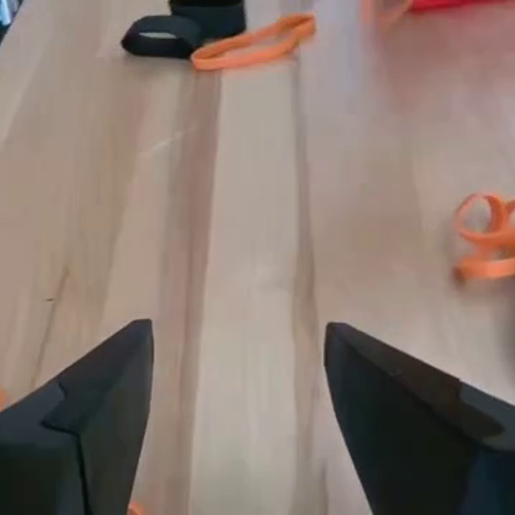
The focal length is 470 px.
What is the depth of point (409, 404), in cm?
7.1
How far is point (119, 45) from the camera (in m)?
0.33
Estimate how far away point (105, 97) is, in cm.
29.8
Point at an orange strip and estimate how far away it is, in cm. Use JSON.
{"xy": [296, 26], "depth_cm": 29.3}
